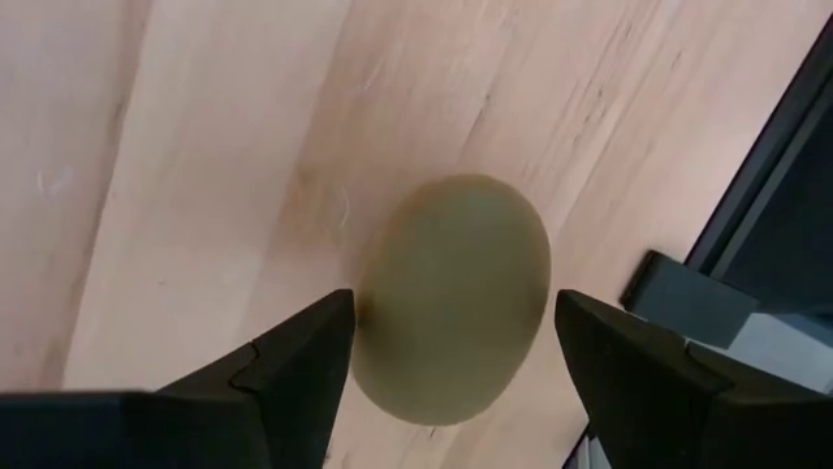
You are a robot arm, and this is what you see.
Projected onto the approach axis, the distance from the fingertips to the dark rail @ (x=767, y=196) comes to 63 mm.
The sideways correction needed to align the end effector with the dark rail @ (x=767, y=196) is 126 mm right.
